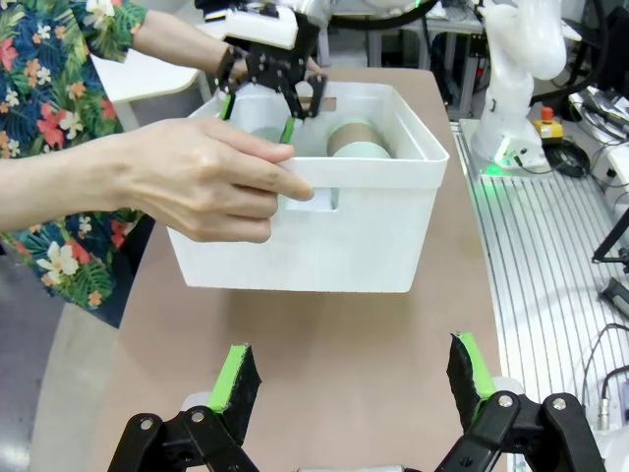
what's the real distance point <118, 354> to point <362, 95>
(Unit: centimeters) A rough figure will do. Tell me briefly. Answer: Straight-line distance, point <118, 354> to point <362, 95>: 56 centimeters.
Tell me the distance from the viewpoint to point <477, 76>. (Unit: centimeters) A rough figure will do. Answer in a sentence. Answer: The z-distance from the camera to point <477, 76> is 180 centimeters.
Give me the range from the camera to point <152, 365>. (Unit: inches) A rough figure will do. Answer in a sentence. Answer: The camera sees point <152, 365> at a depth of 19 inches.
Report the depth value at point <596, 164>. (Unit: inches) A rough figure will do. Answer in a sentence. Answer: The range from the camera to point <596, 164> is 32 inches.
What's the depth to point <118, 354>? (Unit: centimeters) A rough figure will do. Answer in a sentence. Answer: Point <118, 354> sits 50 centimeters from the camera.
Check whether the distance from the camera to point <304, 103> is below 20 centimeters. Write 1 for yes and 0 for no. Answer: 0
